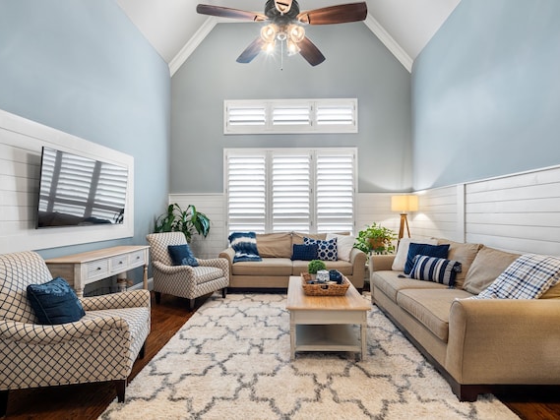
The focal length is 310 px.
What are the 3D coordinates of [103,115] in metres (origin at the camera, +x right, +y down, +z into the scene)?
(-2.04, -1.10, 3.68)

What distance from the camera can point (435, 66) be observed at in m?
4.36

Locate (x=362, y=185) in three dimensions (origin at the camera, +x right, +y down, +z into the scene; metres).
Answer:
(1.45, -0.43, 5.37)

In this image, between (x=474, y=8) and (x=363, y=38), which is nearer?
(x=474, y=8)

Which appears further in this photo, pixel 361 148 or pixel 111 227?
pixel 361 148

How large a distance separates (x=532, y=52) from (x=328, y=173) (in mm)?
3188

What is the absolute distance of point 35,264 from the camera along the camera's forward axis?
7.18ft

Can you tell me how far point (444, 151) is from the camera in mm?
4117

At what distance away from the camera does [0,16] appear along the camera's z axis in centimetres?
239

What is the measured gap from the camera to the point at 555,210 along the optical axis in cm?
232

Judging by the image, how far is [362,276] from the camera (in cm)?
434

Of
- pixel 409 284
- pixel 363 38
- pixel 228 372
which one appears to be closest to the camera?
pixel 228 372

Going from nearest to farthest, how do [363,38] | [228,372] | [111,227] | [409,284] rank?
[228,372] → [409,284] → [111,227] → [363,38]

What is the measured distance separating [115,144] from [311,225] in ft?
10.4

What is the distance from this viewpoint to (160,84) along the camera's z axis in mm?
5164

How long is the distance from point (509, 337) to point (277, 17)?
10.2 feet

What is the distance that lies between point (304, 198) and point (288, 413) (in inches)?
151

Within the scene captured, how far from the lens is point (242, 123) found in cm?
550

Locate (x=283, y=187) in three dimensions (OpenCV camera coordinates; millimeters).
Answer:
(76, -394, 5403)

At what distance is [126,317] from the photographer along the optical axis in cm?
218

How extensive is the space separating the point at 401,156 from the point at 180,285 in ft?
13.4

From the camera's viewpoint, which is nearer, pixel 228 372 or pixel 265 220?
pixel 228 372

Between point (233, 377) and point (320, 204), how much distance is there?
3550 millimetres
